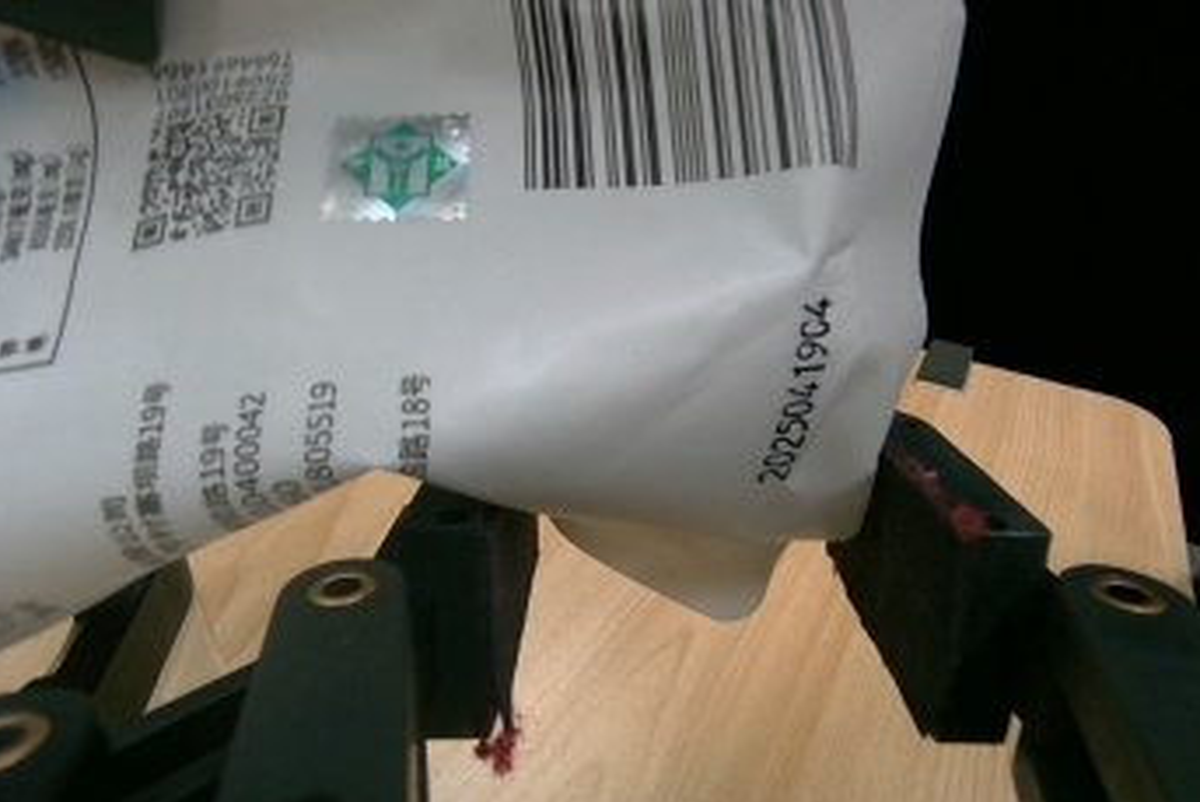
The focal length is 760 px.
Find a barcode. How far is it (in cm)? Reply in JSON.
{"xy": [687, 92], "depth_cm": 6.1}
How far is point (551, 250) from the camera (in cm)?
6.2
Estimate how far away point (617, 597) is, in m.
0.229
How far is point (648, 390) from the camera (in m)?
0.061
